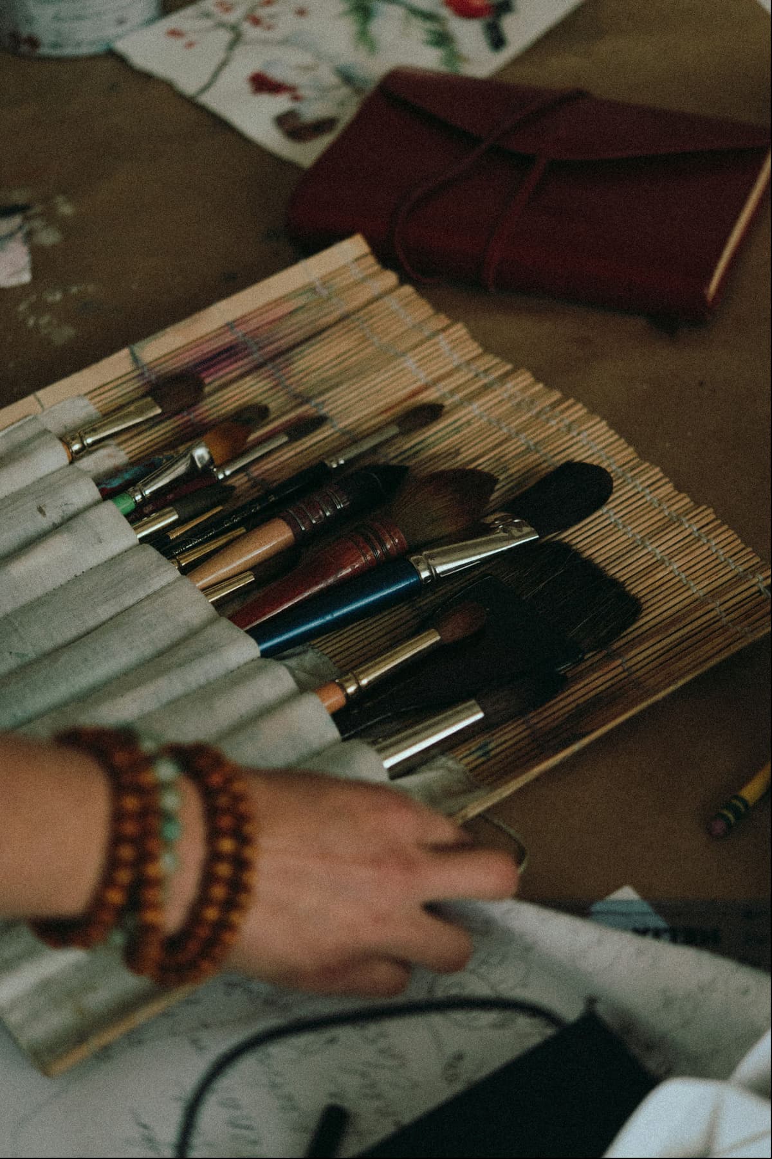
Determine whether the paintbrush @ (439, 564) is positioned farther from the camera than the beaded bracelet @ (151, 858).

Yes.

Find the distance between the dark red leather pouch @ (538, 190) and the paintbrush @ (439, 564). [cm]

Around 22.5 cm.

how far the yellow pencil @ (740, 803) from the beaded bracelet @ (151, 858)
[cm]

Around 19.3 cm.

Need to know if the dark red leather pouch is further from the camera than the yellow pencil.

Yes.

